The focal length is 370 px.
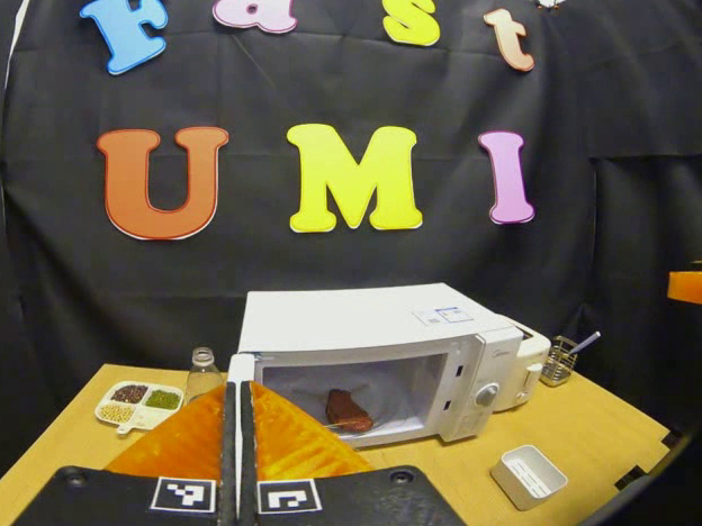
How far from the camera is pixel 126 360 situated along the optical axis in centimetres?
70.0

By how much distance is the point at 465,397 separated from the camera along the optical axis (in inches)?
19.03

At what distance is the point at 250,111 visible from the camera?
721 mm

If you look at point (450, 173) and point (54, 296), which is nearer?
point (54, 296)

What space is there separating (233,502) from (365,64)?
0.955 metres

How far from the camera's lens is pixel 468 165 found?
906 mm

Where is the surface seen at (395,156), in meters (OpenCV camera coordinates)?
(0.120, -0.291, 0.853)

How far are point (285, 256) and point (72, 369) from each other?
2.051ft

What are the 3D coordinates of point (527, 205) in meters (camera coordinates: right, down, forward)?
(0.532, -0.172, 0.962)

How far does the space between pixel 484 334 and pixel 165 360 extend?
668 millimetres

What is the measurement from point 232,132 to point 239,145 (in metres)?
0.039

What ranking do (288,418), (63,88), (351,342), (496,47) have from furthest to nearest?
(496,47) > (63,88) > (351,342) > (288,418)

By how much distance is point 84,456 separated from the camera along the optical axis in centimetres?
36.0

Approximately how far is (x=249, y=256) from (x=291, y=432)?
0.697 metres

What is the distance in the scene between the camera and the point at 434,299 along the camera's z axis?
23.85 inches

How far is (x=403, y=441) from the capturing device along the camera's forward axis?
1.746ft

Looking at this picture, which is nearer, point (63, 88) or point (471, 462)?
point (471, 462)

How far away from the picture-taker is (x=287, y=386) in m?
0.603

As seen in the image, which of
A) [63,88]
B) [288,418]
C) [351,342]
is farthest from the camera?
[63,88]

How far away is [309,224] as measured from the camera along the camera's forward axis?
810 millimetres

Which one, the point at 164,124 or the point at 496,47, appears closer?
the point at 164,124

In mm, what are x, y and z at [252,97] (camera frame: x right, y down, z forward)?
(-206, -429, 715)

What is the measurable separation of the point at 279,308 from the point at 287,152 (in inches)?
16.88
